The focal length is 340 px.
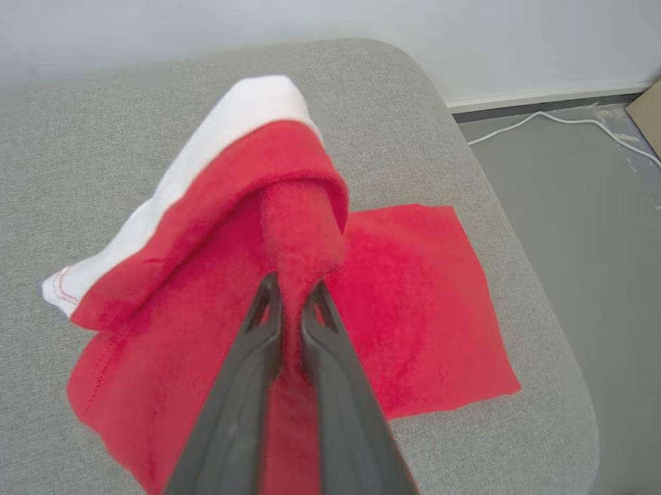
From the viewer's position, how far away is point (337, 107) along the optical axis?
13.00 inches

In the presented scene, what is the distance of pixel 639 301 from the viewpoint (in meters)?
0.685

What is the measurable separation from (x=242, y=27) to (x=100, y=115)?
254mm

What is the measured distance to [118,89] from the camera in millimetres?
295

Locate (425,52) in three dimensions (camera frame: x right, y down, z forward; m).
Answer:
(0.160, -0.328, 0.575)

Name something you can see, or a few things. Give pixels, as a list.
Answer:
- red garment (193, 205)

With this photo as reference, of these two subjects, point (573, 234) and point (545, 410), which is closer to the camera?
point (545, 410)

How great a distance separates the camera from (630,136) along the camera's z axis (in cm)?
84.4

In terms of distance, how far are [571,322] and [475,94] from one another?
0.484 m

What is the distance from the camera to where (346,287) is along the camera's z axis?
23.0cm

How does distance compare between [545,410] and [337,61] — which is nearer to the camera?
[545,410]

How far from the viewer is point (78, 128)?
0.878 feet

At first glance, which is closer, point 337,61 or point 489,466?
point 489,466

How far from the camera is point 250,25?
440 millimetres

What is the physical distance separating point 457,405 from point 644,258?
0.749 meters

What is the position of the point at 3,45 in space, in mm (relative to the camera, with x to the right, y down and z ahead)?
(-391, -244, 354)

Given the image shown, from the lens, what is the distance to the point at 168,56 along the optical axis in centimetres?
43.9

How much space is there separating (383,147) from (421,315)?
165 millimetres
